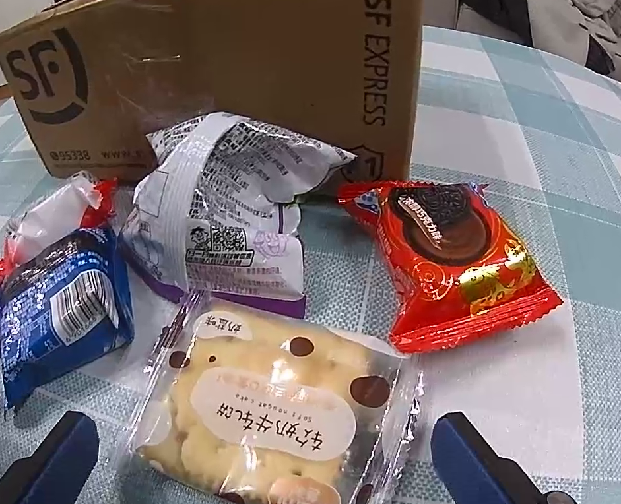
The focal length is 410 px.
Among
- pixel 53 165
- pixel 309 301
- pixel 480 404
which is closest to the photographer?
pixel 480 404

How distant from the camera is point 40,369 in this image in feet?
0.429

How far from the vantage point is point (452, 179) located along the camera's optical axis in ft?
0.731

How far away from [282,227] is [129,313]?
2.87 inches

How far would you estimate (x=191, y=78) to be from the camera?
0.161 metres

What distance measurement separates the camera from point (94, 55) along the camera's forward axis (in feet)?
0.507

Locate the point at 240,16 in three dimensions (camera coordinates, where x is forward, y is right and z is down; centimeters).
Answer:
(13.6, -2.4, -9.2)

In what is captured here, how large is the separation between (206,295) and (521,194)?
18.4 centimetres

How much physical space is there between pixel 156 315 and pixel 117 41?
0.413 ft

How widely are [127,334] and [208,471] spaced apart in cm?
6.7

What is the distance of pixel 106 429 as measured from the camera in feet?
0.424

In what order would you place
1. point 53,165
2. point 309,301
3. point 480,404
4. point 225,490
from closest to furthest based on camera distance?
point 225,490
point 480,404
point 309,301
point 53,165

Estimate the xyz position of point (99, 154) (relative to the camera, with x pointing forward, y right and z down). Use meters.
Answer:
(0.205, -0.118, -0.059)

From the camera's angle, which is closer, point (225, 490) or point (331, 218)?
point (225, 490)

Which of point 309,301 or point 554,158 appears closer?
point 309,301

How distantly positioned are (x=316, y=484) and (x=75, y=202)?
0.158 m

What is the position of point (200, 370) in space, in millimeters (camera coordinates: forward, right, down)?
(127, -36, 39)

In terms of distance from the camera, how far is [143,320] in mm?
163

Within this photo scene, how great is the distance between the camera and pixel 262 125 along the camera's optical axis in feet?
0.506

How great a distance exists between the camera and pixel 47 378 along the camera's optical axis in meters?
0.136

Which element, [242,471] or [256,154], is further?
[256,154]

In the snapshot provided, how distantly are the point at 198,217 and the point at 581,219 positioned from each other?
0.694 feet

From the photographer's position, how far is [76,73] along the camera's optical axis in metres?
0.163
